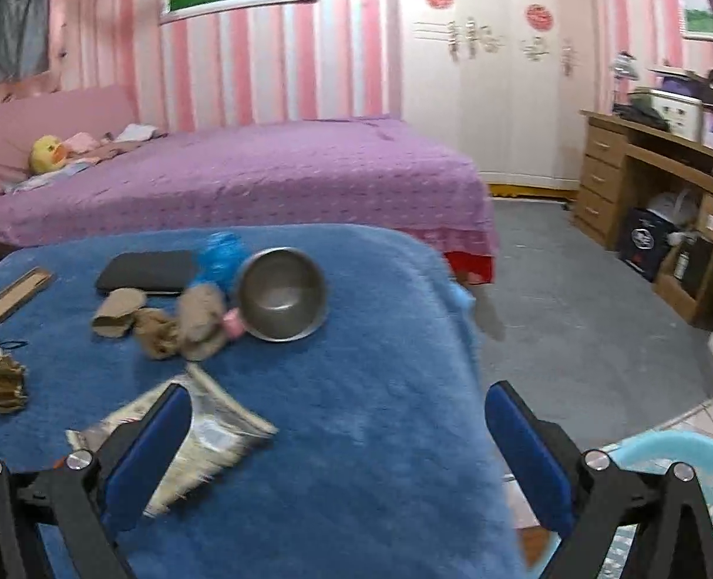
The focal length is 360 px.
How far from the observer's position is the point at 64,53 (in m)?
1.39

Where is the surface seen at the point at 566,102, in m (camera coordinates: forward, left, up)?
(2.069, -1.564, 1.345)

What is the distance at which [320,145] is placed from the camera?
1284 millimetres

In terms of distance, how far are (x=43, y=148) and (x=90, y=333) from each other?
6.237 feet

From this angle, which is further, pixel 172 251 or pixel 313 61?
pixel 313 61

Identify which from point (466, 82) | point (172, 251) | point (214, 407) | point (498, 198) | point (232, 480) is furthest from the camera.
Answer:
point (498, 198)

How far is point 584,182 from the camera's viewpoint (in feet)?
5.98

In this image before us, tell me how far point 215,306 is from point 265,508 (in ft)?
0.54

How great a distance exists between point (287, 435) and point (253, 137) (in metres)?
1.73

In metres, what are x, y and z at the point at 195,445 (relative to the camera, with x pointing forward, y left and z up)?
(0.199, 0.100, -0.100)

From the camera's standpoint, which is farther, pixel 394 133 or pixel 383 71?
pixel 383 71

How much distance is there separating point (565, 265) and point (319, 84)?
2214mm

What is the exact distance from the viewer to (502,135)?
2214mm

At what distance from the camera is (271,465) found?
200 millimetres

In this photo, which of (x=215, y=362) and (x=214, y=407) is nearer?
(x=214, y=407)

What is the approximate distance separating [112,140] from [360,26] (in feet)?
6.95

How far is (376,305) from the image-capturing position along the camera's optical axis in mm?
341

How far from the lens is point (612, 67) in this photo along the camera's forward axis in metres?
1.44

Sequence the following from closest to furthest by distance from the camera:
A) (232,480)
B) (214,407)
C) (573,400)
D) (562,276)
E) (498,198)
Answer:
(232,480) < (214,407) < (573,400) < (562,276) < (498,198)

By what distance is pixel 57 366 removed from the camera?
0.26 m

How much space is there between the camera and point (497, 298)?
1294 millimetres

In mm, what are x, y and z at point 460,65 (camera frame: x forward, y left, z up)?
(1967, -698, 1448)

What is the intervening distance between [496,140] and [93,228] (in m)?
2.40
